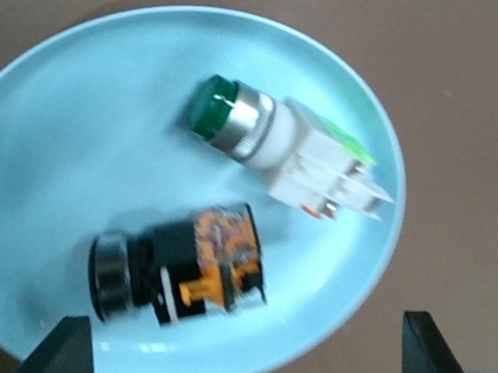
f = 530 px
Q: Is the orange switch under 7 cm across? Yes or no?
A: yes
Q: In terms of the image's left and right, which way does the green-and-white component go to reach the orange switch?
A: left
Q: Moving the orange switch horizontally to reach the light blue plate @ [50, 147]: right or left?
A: left
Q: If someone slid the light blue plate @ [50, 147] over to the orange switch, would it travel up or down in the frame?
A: down
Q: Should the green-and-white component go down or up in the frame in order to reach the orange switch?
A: down
